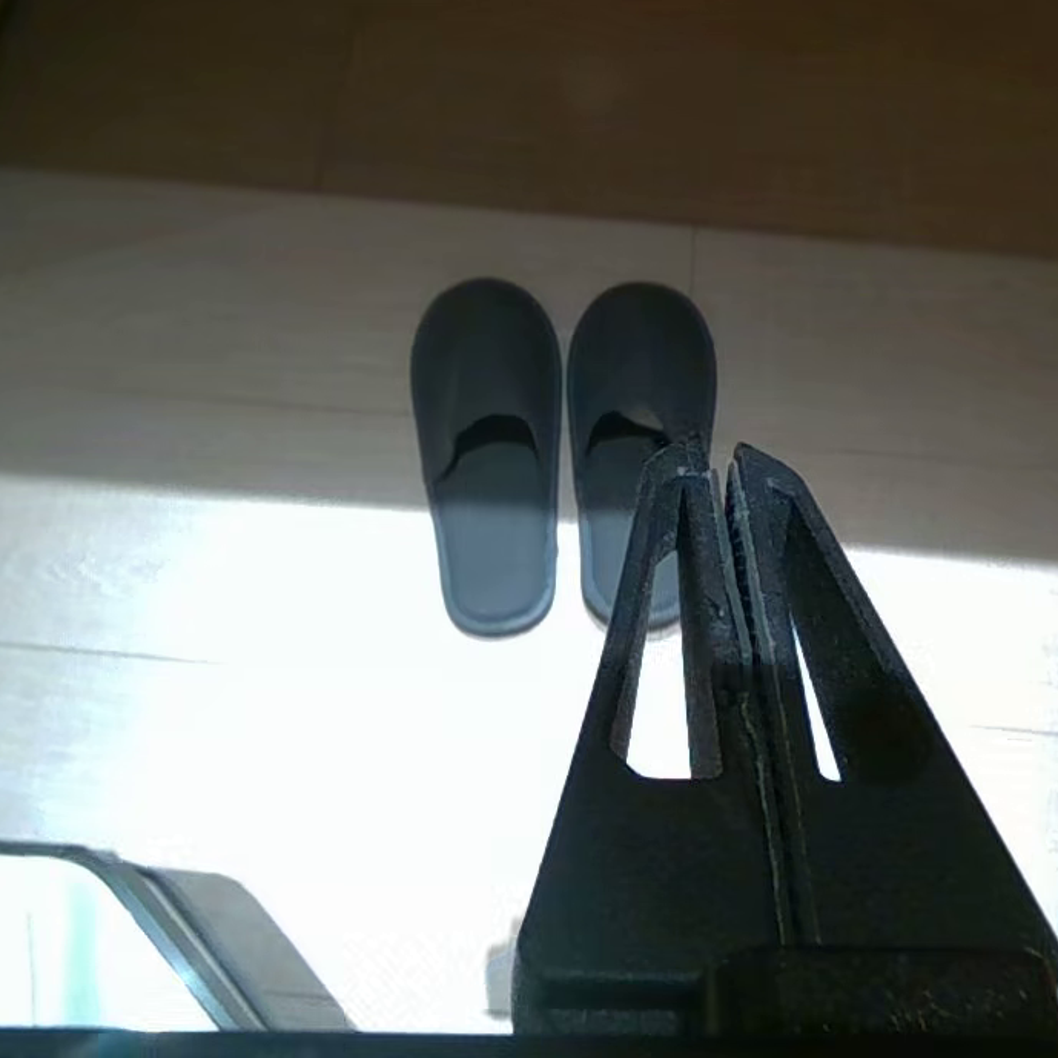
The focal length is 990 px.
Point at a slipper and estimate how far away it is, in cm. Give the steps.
Position in the image: (486, 376)
Edge pixels: (486, 280), (486, 636)
Size in the image = 636 - 280 = 356 px
True size: about 26.9 cm
Distance from the camera = focal length * true size / size in the image = 990 * 26.9 / 356 = 74.8 cm
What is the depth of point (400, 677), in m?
0.66
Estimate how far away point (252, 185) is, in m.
0.80
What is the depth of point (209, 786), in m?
0.63
